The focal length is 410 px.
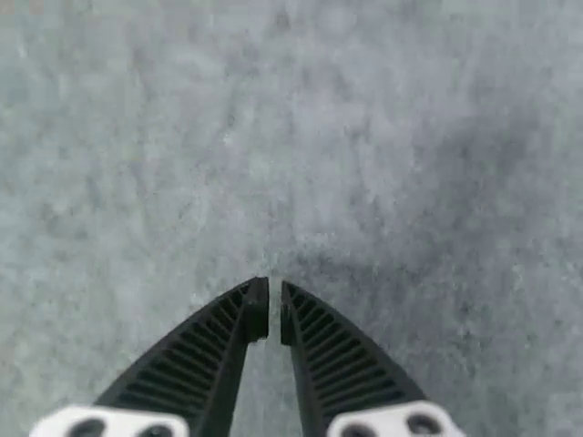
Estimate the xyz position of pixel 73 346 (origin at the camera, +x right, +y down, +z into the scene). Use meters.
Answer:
(-0.080, 0.045, 0.146)

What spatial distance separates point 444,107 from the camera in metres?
0.17

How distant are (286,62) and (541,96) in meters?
0.11

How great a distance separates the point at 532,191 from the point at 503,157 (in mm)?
18

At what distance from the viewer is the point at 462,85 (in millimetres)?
175

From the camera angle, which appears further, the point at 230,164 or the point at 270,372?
the point at 230,164

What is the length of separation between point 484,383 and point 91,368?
13.7 cm

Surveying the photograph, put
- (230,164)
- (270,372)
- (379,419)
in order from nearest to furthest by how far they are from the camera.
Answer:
(379,419)
(270,372)
(230,164)

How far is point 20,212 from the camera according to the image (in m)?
0.16

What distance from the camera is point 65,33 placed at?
180mm

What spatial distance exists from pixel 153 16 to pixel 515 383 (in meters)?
0.21

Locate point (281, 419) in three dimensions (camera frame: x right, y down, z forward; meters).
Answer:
(-0.006, 0.068, 0.141)

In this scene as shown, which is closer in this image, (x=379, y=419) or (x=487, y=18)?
(x=379, y=419)

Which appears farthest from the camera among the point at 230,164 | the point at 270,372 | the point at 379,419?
the point at 230,164

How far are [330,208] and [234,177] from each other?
0.04 metres

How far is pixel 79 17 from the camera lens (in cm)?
18.3

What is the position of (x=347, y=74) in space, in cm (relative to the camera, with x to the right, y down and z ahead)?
(2.0, -6.2, 17.6)

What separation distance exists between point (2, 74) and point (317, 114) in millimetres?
136

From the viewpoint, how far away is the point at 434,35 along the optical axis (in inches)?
7.14

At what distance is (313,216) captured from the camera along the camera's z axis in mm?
160

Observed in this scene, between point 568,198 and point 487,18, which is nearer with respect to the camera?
point 568,198

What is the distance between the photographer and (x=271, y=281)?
0.501ft

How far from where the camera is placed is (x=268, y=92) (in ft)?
0.57
